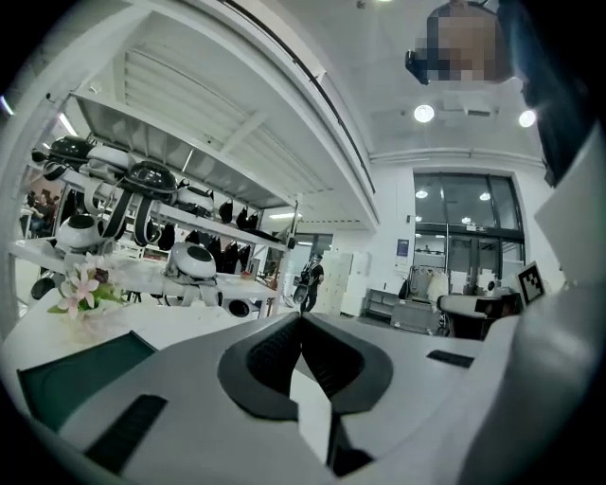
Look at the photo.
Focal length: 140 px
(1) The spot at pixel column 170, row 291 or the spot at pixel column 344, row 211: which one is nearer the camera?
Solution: the spot at pixel column 170, row 291
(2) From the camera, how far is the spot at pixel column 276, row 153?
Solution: 6.6 ft
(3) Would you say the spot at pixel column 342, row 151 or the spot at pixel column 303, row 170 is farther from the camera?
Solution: the spot at pixel column 303, row 170
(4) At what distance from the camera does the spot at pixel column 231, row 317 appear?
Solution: 1.7 ft
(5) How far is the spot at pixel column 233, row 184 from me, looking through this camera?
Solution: 3.6 ft
